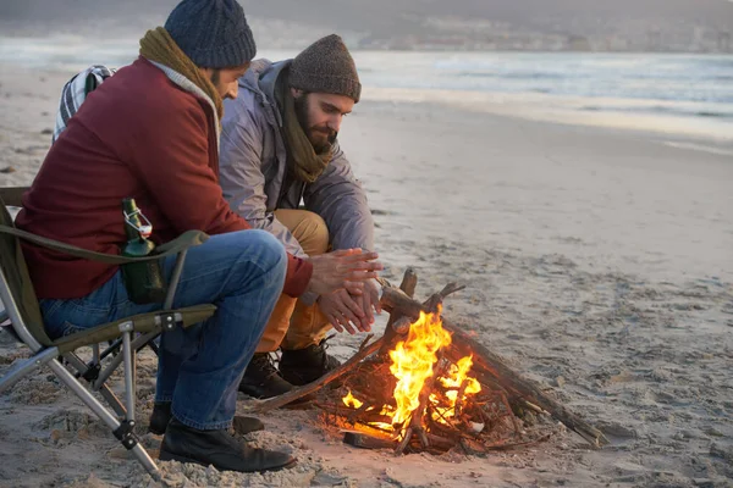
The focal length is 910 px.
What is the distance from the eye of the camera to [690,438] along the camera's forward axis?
12.1 feet

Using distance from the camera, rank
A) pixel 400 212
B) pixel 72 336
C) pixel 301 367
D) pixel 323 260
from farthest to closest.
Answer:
1. pixel 400 212
2. pixel 301 367
3. pixel 323 260
4. pixel 72 336

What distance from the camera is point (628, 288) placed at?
6125mm

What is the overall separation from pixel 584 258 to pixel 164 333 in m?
4.50

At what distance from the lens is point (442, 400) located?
12.3ft

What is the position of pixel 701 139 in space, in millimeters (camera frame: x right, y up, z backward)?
(5546, 1727, -15102)

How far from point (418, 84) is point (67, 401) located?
1041 inches

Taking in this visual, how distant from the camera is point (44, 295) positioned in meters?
2.87

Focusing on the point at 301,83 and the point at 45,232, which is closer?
the point at 45,232

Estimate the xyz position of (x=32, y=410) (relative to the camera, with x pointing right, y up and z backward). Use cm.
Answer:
(-136, -68, -371)

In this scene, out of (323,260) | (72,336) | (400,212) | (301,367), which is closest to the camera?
(72,336)

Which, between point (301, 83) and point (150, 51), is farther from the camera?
point (301, 83)

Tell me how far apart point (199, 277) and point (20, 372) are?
0.61 meters

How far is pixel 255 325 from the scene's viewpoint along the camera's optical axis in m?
3.06

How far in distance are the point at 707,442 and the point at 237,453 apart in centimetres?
189

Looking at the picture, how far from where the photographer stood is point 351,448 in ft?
11.5

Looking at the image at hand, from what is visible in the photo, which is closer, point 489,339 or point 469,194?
point 489,339

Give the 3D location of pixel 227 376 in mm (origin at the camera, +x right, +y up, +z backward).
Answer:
(-473, -452, -3117)

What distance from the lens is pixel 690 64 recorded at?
39.6 metres

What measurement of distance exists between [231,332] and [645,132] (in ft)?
46.5

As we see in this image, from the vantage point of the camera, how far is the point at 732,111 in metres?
20.0

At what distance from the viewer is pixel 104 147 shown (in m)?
2.82

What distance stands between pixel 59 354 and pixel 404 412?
1503mm
